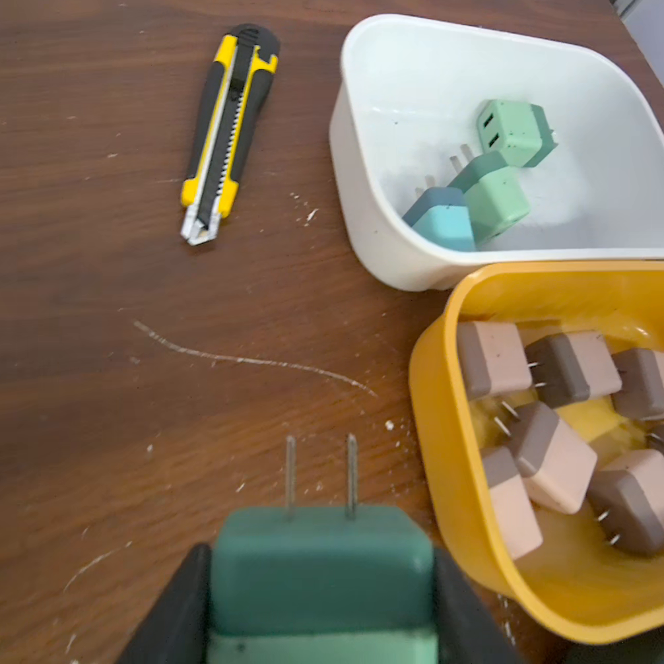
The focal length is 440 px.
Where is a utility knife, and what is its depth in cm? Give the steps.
Location: (231, 132)
Opposite edges: (196, 126), (251, 144)
Size in pixels = √((251 − 196)² + (144 − 126)²) = 58 px
True size ≈ 3.5 cm
Distance = focal length × true size / size in pixels = 440 × 3.5 / 58 = 26.6 cm
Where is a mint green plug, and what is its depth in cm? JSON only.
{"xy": [321, 584], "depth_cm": 7.3}
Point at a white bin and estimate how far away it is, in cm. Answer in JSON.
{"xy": [347, 78], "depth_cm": 25.2}
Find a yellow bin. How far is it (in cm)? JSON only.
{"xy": [448, 311], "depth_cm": 21.6}
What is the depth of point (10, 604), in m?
0.185
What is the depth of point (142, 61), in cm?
29.9
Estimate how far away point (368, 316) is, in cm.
27.8
